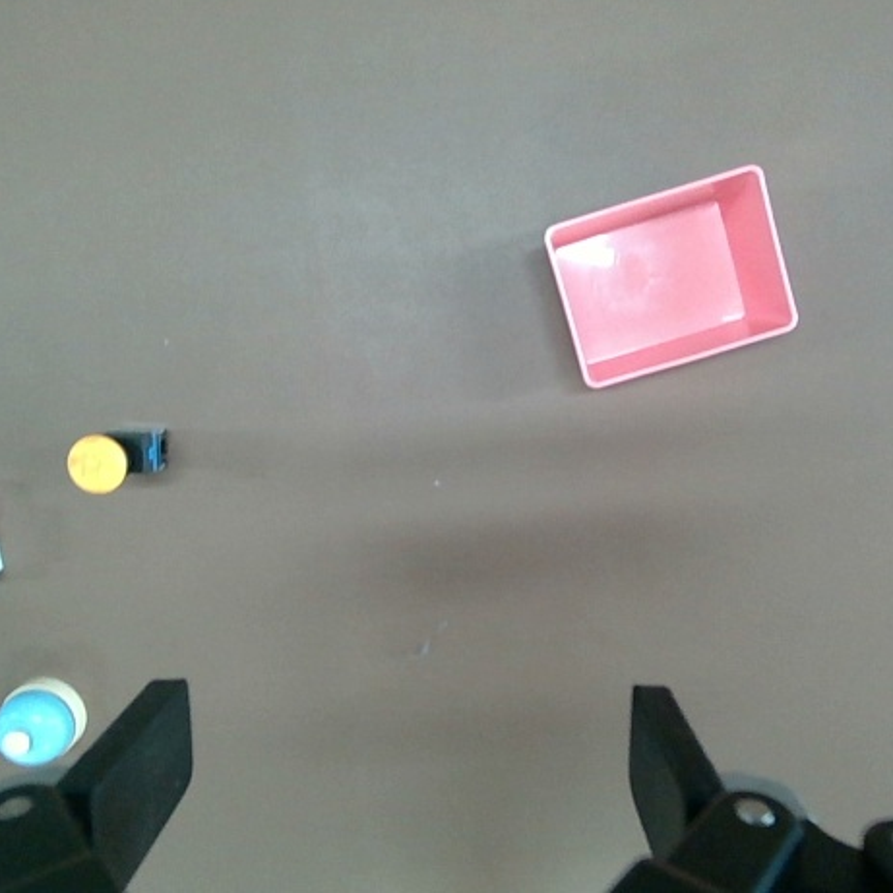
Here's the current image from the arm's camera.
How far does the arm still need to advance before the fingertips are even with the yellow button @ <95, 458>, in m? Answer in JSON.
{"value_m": 0.347}
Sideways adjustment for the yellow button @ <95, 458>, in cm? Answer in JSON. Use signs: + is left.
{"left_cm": 23.8}
